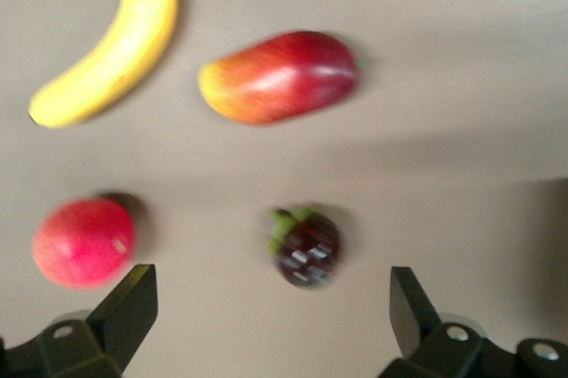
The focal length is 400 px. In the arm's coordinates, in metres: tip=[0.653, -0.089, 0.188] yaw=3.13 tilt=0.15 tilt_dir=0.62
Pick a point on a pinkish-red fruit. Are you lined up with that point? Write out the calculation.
Pinkish-red fruit: at (82, 241)
Where the gripper would land: (312, 169)
Error right in the image: about -0.182 m
Error up in the image: about -0.047 m
Image right, in the arm's axes = (cos(yaw), sin(yaw)) = (cos(3.13), sin(3.13)) = (-1.000, 0.012)
Image up, in the arm's axes = (-sin(yaw), cos(yaw)) = (-0.012, -1.000)
Move = error right * image right + error up * image up = -0.182 * (-1.000, 0.012) + (-0.047) * (-0.012, -1.000) = (0.183, 0.045) m
Goal = tip + move = (0.653, -0.089) + (0.183, 0.045) = (0.836, -0.044) m
Distance to move = sqrt(0.183^2 + 0.045^2) = 0.188 m
Lined up (within 0.02 m)? 0.188 >= 0.02, so no
